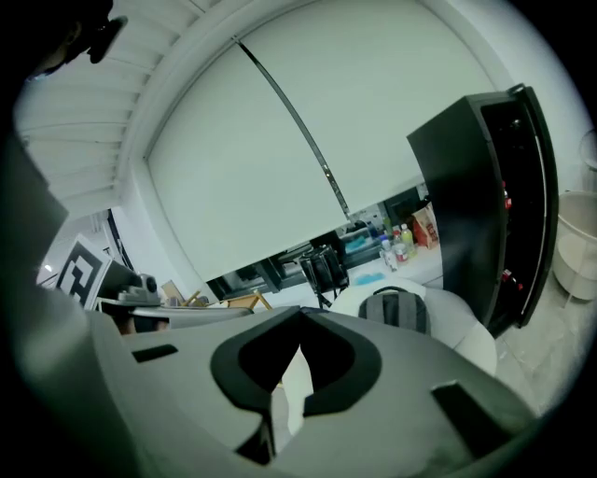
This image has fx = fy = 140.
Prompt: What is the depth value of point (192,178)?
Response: About 101.2cm

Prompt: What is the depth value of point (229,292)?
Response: About 166.8cm

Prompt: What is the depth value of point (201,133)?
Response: About 85.4cm

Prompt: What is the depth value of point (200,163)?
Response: About 94.5cm

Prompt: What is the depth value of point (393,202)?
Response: About 104.9cm

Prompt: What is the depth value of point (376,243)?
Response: About 103.9cm

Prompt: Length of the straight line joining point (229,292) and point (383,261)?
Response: About 178.4cm

